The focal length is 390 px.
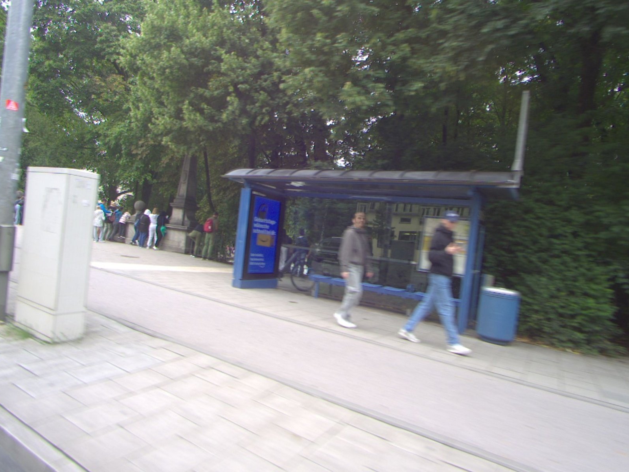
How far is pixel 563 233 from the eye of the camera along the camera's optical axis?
22.3ft

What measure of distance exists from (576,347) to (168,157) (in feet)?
54.0

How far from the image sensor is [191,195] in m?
15.8

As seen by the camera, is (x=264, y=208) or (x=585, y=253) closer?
(x=585, y=253)

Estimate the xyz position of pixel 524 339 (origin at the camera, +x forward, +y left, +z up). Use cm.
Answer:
(675, -368, -175)

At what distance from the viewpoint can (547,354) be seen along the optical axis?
575 centimetres

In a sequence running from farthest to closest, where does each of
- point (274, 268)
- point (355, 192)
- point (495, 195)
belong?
point (274, 268) → point (355, 192) → point (495, 195)

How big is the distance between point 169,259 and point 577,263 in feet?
37.2

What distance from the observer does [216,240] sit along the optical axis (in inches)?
568

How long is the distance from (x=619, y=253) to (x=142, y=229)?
50.5 feet

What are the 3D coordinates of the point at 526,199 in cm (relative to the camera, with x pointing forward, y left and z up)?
(700, -383, 64)

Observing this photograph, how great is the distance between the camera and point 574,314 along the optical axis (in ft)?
21.0

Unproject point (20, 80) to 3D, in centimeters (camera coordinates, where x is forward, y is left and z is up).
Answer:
(419, 312, 159)

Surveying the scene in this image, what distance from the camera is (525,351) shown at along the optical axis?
5.82m

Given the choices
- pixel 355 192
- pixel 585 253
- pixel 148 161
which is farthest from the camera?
pixel 148 161

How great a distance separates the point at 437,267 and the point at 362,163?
477cm

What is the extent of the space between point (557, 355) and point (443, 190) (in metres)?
3.22

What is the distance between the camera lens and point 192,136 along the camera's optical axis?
12457 millimetres

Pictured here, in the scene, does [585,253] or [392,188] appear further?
[392,188]

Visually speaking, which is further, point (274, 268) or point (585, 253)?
point (274, 268)

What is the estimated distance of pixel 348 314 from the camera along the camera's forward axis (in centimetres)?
582

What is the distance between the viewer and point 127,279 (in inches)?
293

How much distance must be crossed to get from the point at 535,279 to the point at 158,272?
7.76 meters
